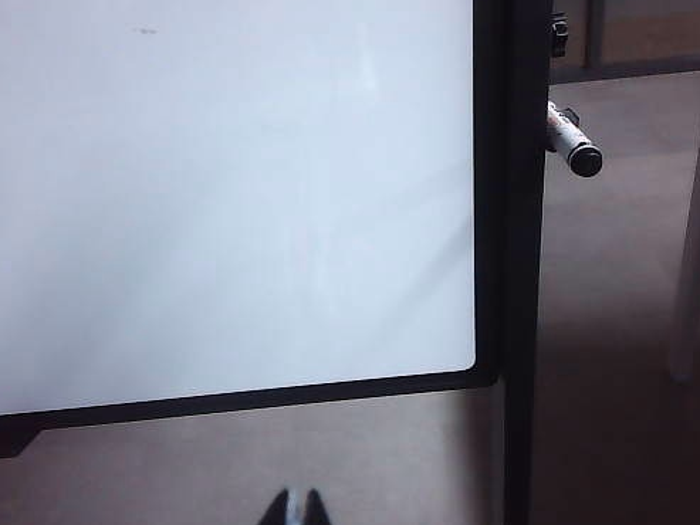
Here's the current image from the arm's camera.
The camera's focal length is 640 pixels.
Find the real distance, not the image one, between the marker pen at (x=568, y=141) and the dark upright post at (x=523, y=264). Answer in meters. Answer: 0.09
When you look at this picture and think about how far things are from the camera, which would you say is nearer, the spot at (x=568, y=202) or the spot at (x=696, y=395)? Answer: spot at (x=696, y=395)
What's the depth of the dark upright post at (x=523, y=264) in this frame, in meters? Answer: 0.39
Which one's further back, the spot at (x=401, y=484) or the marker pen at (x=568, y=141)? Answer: spot at (x=401, y=484)
